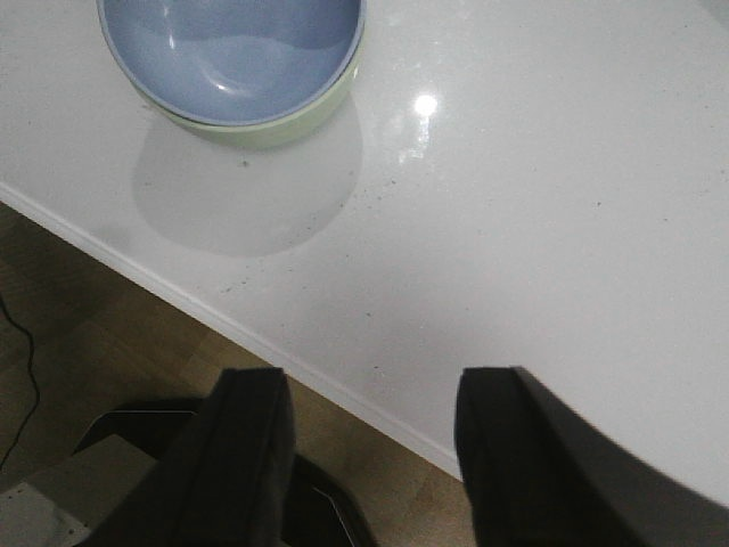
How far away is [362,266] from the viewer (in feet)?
1.054

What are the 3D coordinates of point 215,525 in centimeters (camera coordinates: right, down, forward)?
(-1.9, 3.4, 7.3)

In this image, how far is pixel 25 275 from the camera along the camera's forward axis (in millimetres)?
1095

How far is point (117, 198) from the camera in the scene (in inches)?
13.41

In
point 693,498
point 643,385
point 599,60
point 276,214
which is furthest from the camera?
point 599,60

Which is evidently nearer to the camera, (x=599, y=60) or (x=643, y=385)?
(x=643, y=385)

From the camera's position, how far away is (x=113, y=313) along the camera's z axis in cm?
106.4

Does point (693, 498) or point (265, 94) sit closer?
point (693, 498)

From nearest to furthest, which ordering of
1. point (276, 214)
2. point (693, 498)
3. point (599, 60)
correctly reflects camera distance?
point (693, 498), point (276, 214), point (599, 60)

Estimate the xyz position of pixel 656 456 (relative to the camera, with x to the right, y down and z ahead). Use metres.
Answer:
(0.149, 0.098, 0.284)

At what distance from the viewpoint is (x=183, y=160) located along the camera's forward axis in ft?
1.139

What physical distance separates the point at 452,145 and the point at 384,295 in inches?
4.06

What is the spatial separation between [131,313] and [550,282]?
3.037 feet

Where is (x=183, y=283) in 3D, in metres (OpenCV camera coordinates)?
(-0.101, 0.013, 0.323)

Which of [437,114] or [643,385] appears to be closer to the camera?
[643,385]

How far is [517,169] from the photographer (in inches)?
13.20

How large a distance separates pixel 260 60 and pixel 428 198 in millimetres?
135

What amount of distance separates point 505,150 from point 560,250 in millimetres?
69

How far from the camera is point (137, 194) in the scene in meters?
0.341

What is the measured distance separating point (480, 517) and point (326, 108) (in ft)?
0.794

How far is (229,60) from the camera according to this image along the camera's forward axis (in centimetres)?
34.7

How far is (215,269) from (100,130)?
12.2cm

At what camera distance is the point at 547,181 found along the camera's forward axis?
33.2cm
